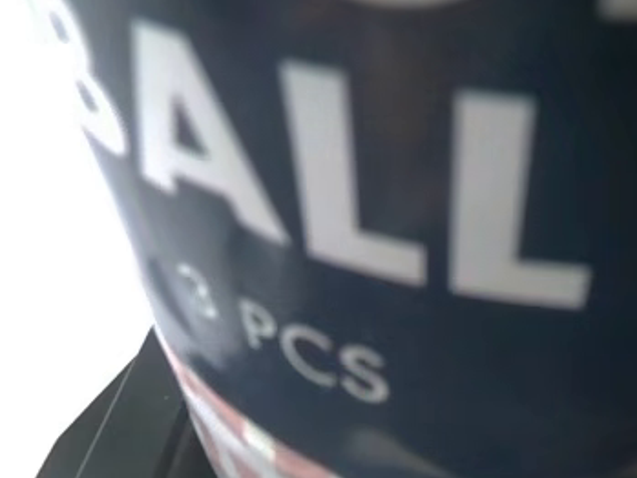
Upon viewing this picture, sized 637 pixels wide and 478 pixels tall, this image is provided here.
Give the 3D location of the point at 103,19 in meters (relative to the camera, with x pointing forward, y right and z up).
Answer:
(0.043, -0.012, 0.012)

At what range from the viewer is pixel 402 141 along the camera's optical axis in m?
0.037

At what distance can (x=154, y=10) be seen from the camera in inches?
1.56

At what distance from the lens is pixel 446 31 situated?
0.107 ft

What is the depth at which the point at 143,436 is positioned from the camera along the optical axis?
0.206ft

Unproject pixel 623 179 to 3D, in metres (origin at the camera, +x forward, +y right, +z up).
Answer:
(0.033, 0.015, 0.003)

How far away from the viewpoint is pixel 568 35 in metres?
0.031

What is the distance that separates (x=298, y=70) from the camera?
0.037 meters

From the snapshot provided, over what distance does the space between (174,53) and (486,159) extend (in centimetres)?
1.8

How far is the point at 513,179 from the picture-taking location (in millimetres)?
35

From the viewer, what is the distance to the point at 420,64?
0.034 metres

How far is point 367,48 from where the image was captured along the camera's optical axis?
1.37 inches

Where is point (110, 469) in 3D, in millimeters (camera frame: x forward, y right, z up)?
(61, -17, -19)
